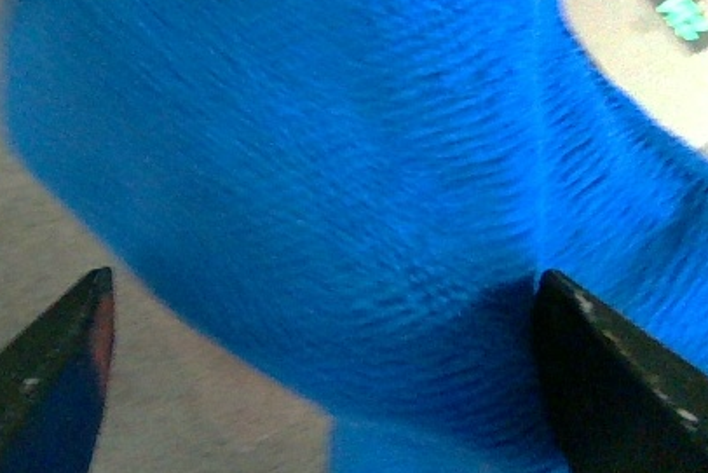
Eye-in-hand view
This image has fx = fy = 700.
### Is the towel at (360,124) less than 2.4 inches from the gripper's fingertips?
yes

